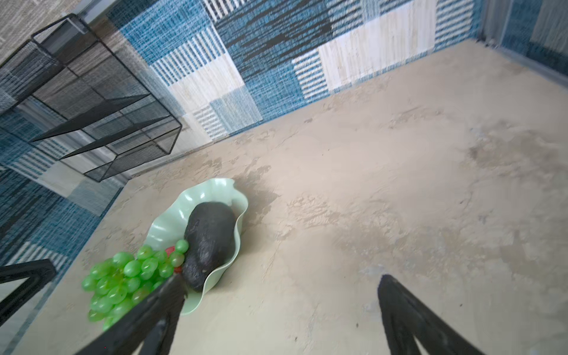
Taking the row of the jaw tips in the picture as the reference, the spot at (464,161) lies above it.
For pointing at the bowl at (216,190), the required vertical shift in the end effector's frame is down.
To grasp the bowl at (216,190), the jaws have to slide left.
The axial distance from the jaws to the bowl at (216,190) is 0.292 meters.
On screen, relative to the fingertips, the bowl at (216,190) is higher.
